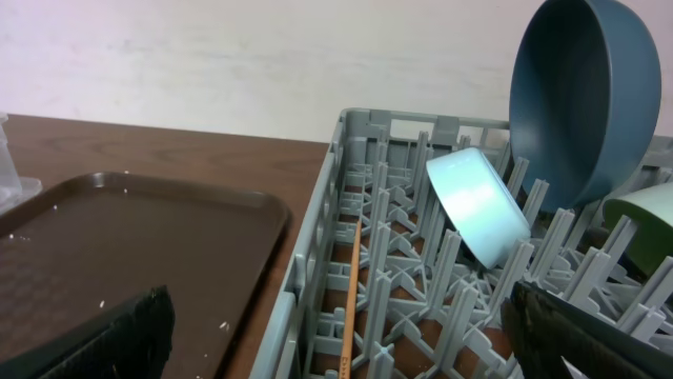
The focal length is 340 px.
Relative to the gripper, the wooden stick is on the right.
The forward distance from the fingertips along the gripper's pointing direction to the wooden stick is 12.7 centimetres.
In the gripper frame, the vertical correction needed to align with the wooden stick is 13.8 centimetres down.
